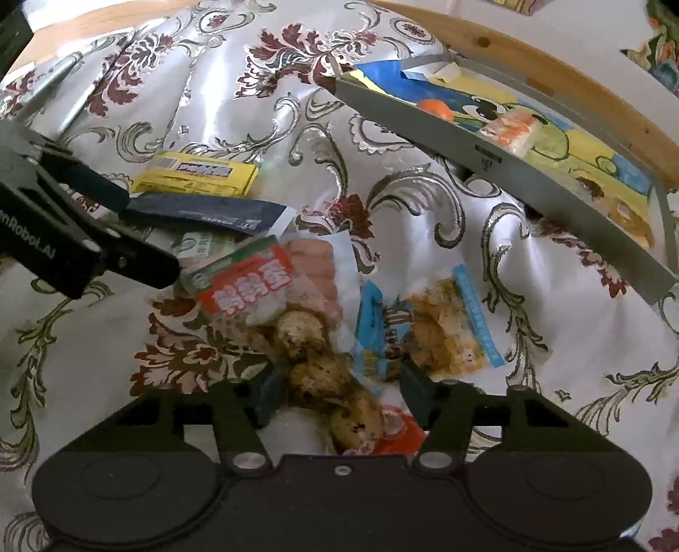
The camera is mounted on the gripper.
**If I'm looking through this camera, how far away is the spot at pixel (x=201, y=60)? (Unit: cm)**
25.0 cm

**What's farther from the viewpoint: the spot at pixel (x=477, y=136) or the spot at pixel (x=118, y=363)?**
the spot at pixel (x=477, y=136)

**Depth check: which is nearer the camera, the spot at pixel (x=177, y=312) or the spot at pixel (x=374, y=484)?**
the spot at pixel (x=374, y=484)

